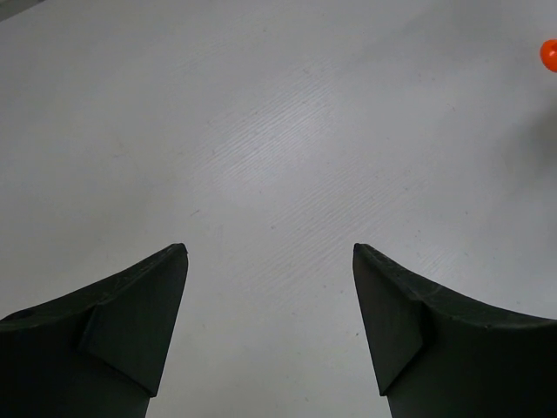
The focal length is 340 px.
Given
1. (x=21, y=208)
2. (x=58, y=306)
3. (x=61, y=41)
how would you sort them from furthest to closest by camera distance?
(x=61, y=41) > (x=21, y=208) > (x=58, y=306)

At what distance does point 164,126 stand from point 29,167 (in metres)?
0.134

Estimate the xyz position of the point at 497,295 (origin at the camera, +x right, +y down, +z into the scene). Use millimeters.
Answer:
(257, 97, 401)

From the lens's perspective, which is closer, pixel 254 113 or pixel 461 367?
pixel 461 367

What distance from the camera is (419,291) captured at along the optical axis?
0.090 m

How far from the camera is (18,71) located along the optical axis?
33.5 centimetres

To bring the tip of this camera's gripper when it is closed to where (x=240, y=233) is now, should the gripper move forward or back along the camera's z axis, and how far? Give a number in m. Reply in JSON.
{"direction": "forward", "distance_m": 0.207}

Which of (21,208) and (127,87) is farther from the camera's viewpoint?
(127,87)

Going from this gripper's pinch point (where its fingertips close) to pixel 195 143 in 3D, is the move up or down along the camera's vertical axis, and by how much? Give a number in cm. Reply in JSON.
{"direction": "up", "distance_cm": 9.1}

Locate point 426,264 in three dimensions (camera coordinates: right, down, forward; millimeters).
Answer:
(168, 58, 390)

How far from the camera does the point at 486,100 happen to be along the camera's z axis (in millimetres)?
428

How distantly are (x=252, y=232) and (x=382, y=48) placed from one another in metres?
0.273

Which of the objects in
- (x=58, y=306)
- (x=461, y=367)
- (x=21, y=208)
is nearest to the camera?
(x=461, y=367)

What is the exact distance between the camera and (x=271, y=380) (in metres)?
0.346

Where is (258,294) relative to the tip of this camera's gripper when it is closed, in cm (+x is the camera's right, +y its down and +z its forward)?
(-1.8, 6.7, 20.4)

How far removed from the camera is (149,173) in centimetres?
34.7

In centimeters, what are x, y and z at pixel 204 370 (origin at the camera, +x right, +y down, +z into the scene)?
(-7.6, 15.5, 33.6)

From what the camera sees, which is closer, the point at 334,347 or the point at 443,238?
the point at 334,347

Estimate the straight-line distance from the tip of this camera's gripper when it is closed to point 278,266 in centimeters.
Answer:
21.4

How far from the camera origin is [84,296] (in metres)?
0.089

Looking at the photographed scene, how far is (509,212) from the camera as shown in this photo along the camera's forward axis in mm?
416

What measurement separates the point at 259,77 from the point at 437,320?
36.0cm

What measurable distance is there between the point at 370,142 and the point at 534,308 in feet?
0.933

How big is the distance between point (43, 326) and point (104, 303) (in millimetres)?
21

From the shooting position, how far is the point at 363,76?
1.316ft

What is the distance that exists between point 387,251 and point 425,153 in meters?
0.127

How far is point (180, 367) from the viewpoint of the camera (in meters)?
0.332
